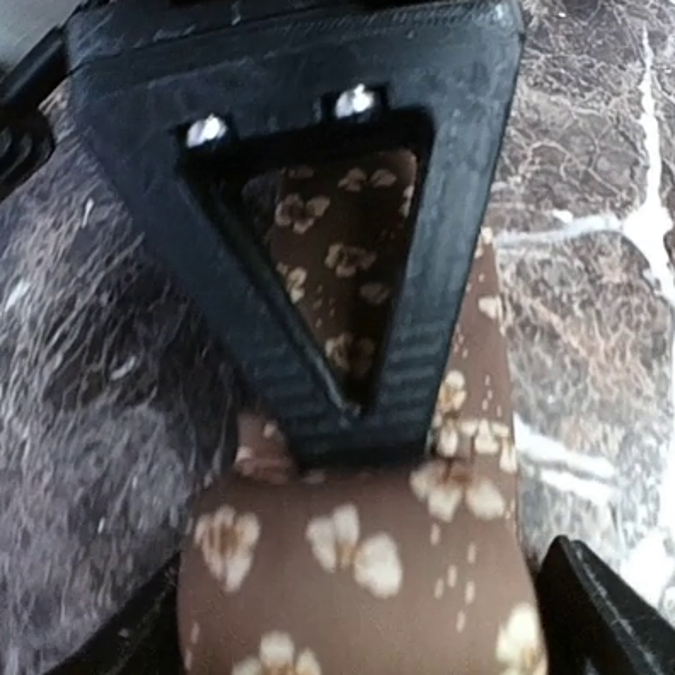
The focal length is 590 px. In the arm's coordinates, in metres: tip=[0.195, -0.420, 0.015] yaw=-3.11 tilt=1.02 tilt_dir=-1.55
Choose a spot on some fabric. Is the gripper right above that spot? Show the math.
Fabric: at (389, 571)
Where the gripper would land: (382, 578)
Error right in the picture ≈ 0.001 m
Error up in the picture ≈ -0.001 m
Picture right, in the arm's axes = (cos(yaw), sin(yaw)) = (cos(-3.11), sin(-3.11)) = (-1.000, -0.032)
Picture up, in the arm's axes = (-sin(yaw), cos(yaw)) = (0.032, -1.000)
Move = error right · picture right + error up · picture up = 0.001 · (-1.000, -0.032) + (-0.001) · (0.032, -1.000) = (-0.001, 0.001) m
Target = tip + move = (0.195, -0.420) + (-0.001, 0.001) = (0.194, -0.419) m
Length of the move = √((-0.001)² + 0.001²) = 0.001 m
Lined up (within 0.02 m)? 0.001 < 0.02, so yes
